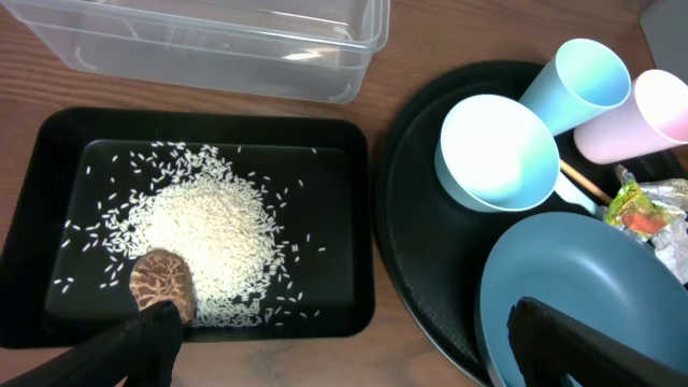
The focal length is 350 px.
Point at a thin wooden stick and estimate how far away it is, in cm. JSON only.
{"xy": [567, 168], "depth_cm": 37.7}
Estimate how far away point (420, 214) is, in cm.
34.2
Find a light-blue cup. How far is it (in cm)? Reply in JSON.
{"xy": [582, 66], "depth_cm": 34.9}
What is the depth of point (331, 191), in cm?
33.8
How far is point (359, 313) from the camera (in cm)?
30.0
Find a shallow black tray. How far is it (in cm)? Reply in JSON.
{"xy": [438, 237], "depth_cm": 33.7}
